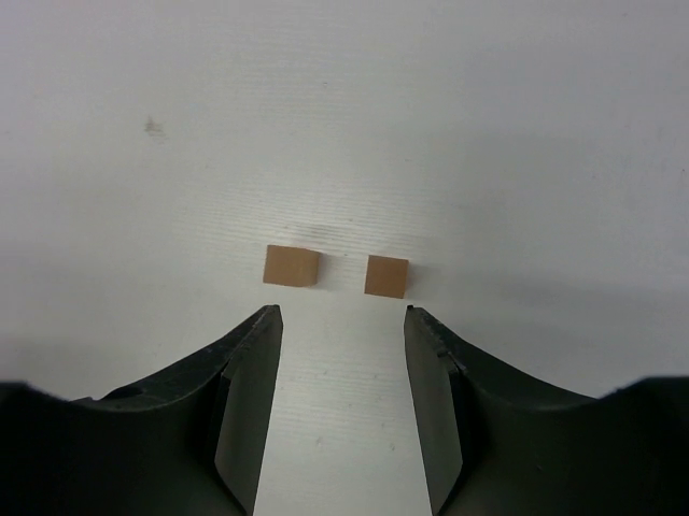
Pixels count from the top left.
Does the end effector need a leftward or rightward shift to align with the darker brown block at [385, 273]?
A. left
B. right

B. right

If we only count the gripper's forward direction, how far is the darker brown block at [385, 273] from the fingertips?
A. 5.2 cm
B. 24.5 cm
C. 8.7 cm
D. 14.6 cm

C. 8.7 cm

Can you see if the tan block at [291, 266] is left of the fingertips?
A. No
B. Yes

B. Yes

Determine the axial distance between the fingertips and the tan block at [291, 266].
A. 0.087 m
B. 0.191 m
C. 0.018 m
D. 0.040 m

A. 0.087 m

